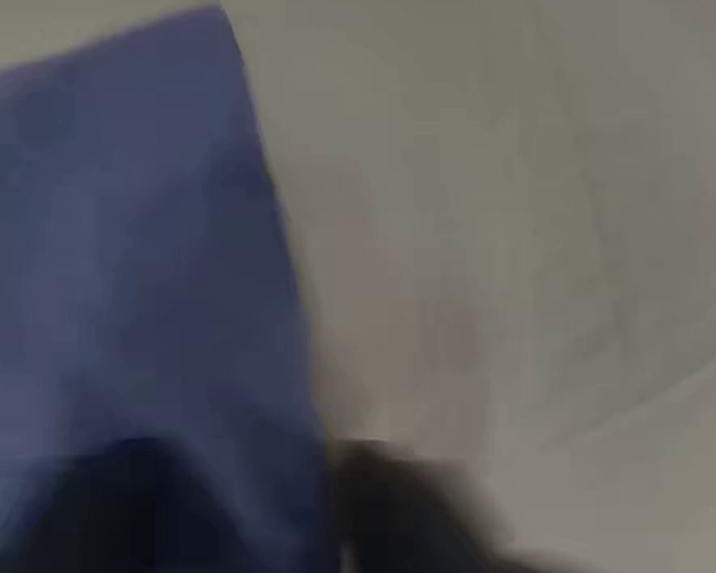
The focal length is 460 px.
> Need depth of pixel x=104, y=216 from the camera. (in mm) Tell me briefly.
It's 116 mm away.
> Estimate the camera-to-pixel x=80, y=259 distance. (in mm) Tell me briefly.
Around 111 mm.
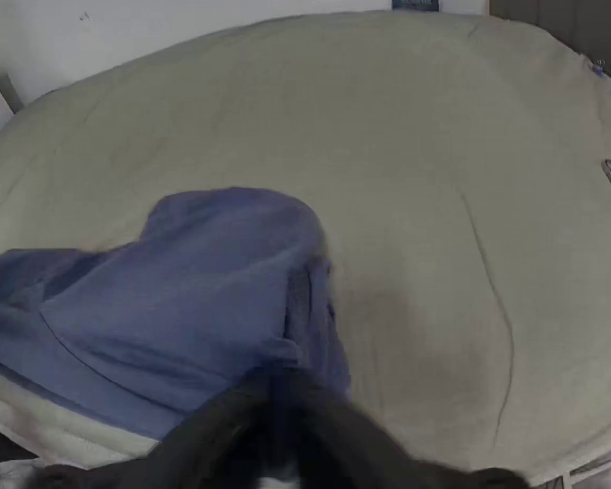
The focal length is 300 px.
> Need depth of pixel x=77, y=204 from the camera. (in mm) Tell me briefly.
It's 304 mm away.
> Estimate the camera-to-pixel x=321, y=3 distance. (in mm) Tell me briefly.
Around 839 mm.
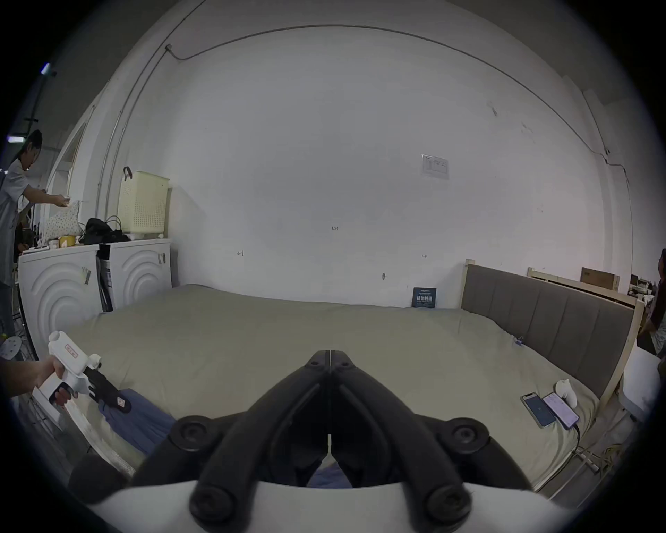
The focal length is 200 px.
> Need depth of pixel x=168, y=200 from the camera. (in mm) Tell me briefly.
It's 1229 mm away.
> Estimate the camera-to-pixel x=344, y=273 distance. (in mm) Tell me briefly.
Around 1243 mm.
